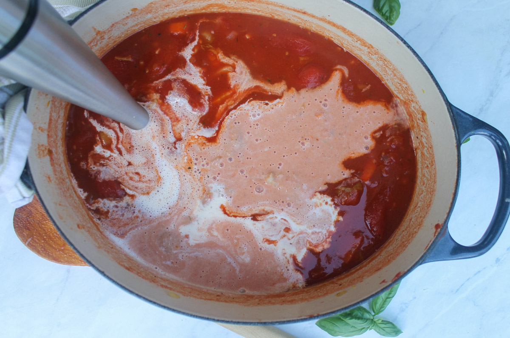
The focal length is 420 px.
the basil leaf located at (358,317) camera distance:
346 millimeters.
